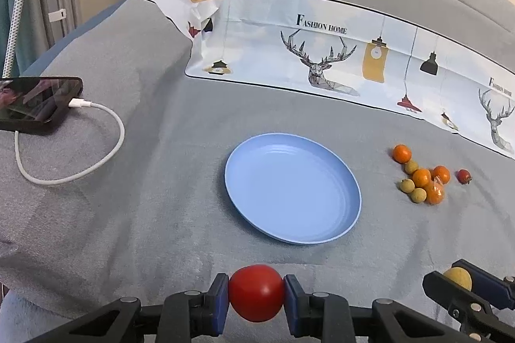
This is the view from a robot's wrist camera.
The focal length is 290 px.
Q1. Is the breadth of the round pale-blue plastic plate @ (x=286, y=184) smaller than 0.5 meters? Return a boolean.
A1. True

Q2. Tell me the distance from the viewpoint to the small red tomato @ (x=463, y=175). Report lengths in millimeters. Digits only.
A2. 514

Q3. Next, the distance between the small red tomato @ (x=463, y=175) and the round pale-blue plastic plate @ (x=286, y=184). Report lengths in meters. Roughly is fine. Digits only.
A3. 0.41

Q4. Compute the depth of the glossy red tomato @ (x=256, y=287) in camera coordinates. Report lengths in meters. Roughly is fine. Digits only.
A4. 0.13

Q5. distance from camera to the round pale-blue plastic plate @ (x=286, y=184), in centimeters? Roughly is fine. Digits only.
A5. 42

